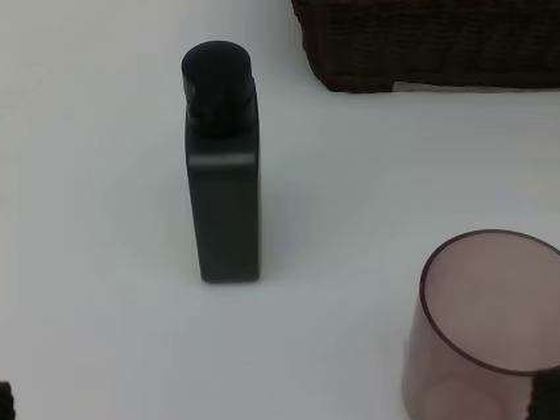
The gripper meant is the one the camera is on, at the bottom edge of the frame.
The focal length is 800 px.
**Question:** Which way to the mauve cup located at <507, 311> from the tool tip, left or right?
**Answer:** That's right.

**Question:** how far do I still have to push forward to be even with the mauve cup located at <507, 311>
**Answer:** 202 mm.

